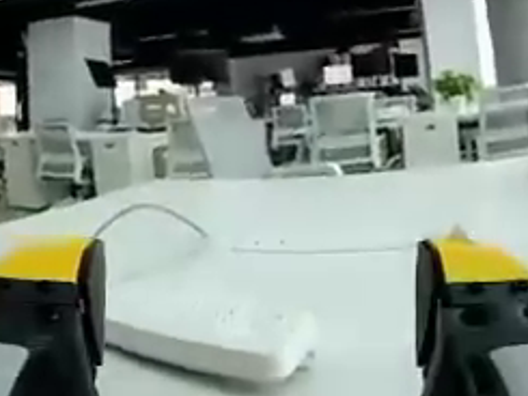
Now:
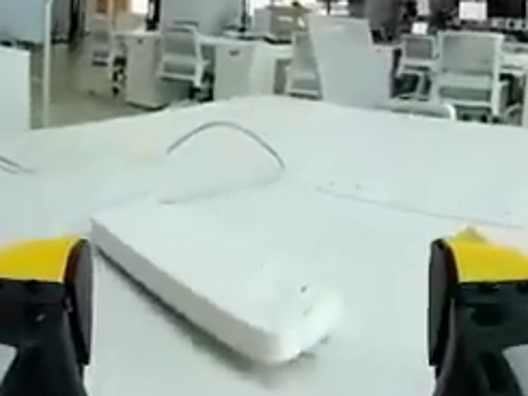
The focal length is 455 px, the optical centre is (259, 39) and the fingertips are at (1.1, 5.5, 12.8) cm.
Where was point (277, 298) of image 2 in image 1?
[257, 330]
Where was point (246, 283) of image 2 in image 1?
[229, 322]
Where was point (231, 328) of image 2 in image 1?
[230, 359]
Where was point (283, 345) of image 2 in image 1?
[282, 361]
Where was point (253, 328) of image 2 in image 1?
[248, 353]
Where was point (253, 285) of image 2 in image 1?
[236, 323]
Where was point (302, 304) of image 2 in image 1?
[285, 327]
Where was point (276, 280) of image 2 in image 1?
[251, 317]
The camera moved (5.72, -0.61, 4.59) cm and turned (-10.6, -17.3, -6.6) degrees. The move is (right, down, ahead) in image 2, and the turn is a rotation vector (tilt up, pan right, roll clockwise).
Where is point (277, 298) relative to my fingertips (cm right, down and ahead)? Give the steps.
Match in image 1: (257, 330)
Lens distortion: too large to triangulate
Estimated depth ≈ 24.5 cm
Right of the camera ≈ 1.1 cm
Down from the camera ≈ 15.8 cm
Offset = (right, down, depth) − fingertips = (1.1, 15.8, 24.5) − (1.1, 5.5, 12.8) = (0.0, 10.3, 11.7) cm
Would closing now pinch that exact spot? no
